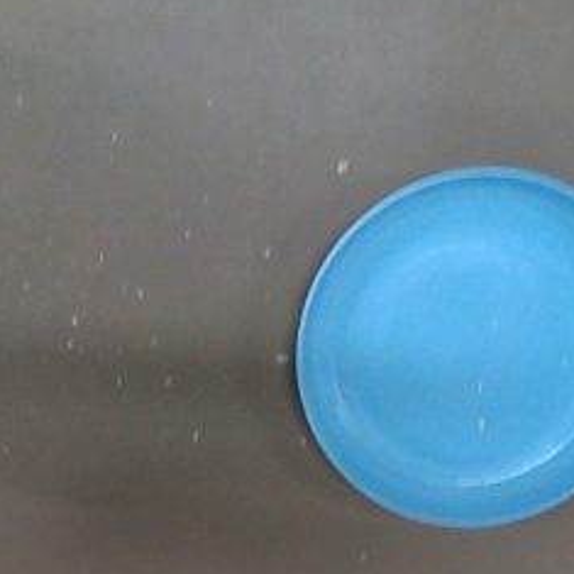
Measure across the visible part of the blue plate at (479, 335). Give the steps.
Physical size ≈ 20.0 cm
Edge pixels: (477, 169), (477, 526)
Apparent size = 526 − 169 = 357 px
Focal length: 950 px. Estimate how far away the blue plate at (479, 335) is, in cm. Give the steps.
Depth = focal length × physical size ÷ apparent size = 950 × 20.0 ÷ 357 = 53.2 cm
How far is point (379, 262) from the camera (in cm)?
52.1
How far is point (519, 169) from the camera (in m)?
0.514
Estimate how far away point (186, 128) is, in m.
0.511
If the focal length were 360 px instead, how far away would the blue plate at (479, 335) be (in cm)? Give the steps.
Depth = focal length × physical size ÷ apparent size = 360 × 20.0 ÷ 357 = 20.2 cm
